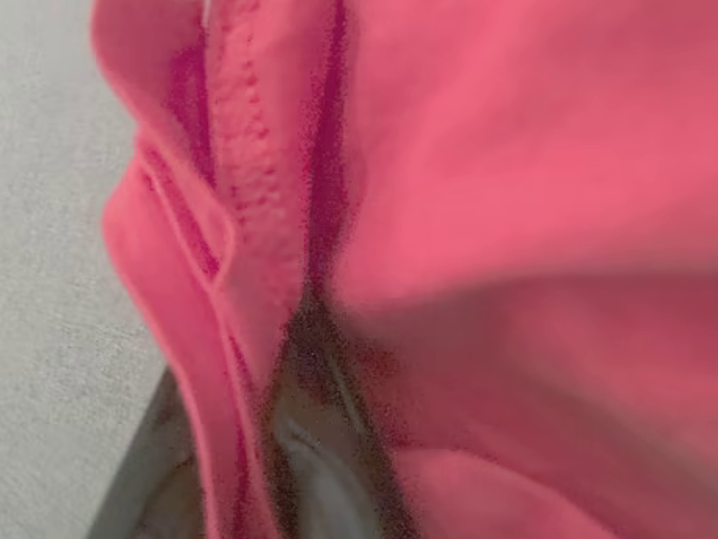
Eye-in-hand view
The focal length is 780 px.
Q: Please identify which of the surface at 70,26 and the surface at 114,139 is nearest the camera.
A: the surface at 114,139
Q: What's the depth of the surface at 27,514 in this frame?
A: 9.5 inches
Q: What distance separates the surface at 55,193 from the camera?
A: 10.8 inches
Q: Using depth, how far is the surface at 27,514 from the surface at 114,139?
A: 4.9 inches
Q: Give me the direct distance from the surface at 70,26 to the surface at 55,193.
A: 3.2 inches
